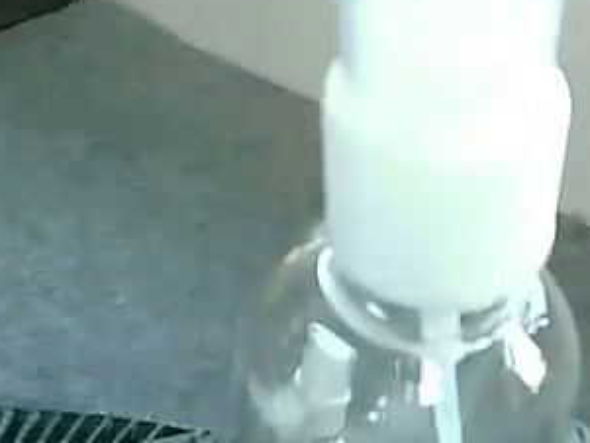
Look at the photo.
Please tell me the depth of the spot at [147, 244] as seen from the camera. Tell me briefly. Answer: The camera is 52.8 cm from the spot at [147, 244].
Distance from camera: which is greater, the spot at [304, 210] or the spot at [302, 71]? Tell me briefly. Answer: The more distant is the spot at [302, 71].
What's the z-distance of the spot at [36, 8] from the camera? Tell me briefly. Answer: Looks like 77.4 cm.
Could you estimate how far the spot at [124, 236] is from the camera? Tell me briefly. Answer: It's about 53.4 cm away.
